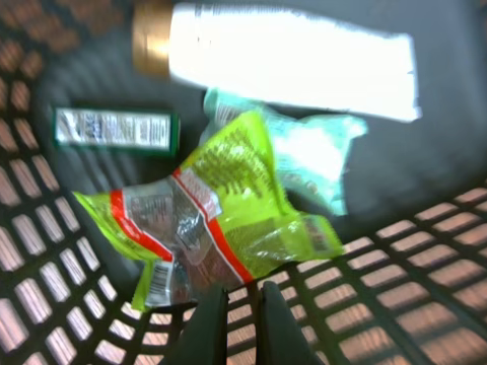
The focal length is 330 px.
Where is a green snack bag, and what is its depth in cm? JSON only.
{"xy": [210, 223], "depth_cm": 24.1}
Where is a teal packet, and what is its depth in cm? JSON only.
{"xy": [311, 140], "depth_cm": 24.3}
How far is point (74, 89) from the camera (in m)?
0.261
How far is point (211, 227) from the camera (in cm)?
24.1
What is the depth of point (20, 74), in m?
0.232
